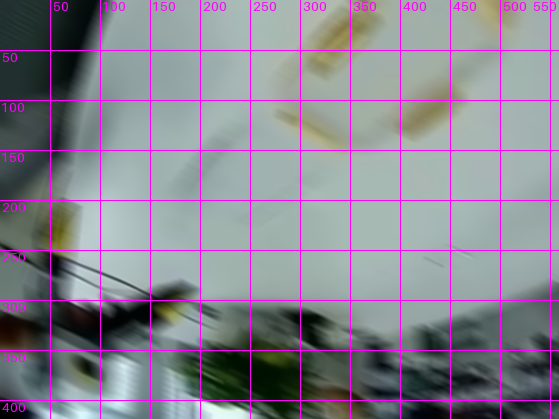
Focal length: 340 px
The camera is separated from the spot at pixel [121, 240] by 0.613 meters.
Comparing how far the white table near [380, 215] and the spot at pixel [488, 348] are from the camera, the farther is the spot at pixel [488, 348].
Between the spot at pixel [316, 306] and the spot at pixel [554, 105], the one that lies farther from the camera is the spot at pixel [316, 306].
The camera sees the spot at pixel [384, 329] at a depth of 1.107 meters.
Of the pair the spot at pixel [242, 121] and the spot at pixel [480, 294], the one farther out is the spot at pixel [480, 294].
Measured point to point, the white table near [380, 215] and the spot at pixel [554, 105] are 0.252 meters apart.
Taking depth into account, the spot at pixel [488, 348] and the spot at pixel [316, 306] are 0.689 meters apart.
